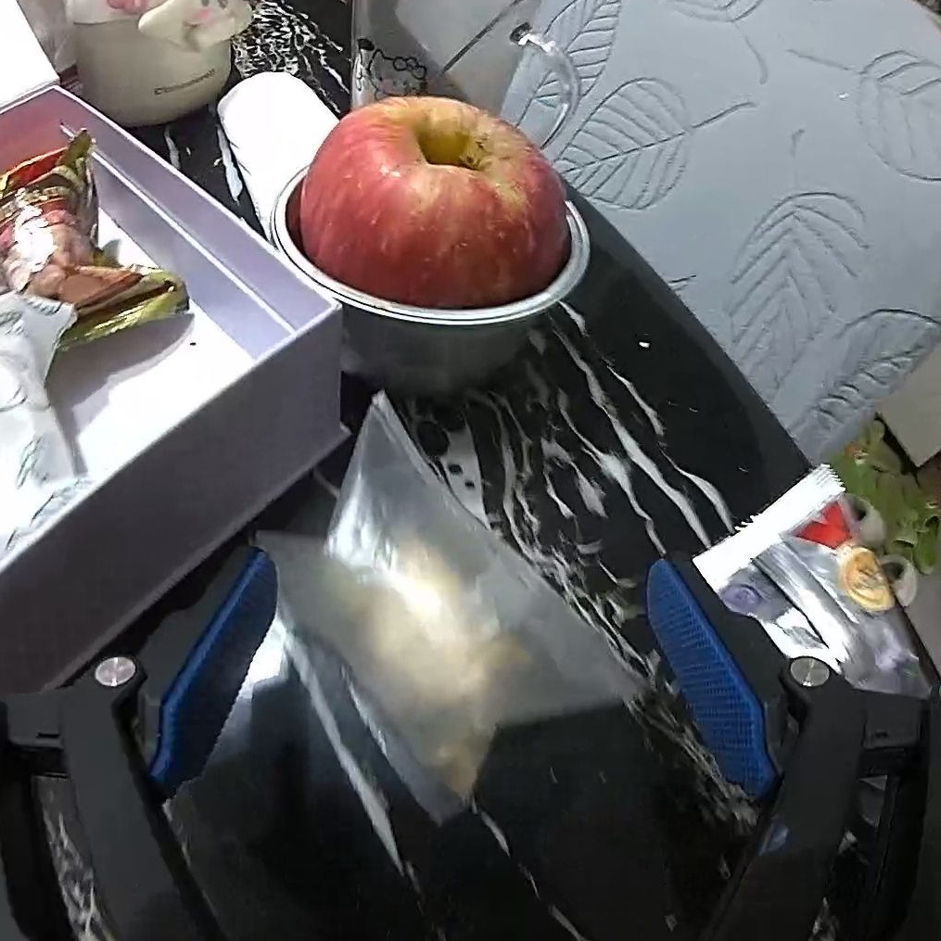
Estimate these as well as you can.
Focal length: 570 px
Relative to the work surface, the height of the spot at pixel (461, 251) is 6.9 cm.
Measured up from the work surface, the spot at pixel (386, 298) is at 5.5 cm.
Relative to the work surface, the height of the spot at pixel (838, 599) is 3.5 cm.
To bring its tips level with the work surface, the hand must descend 3.2 cm.
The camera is 15.7 cm above the work surface.
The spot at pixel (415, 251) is 6.8 cm above the work surface.
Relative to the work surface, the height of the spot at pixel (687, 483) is 0.0 cm.
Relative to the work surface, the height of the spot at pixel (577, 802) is 0.0 cm.
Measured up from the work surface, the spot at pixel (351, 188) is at 7.4 cm.
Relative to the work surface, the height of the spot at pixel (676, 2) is 9.8 cm.
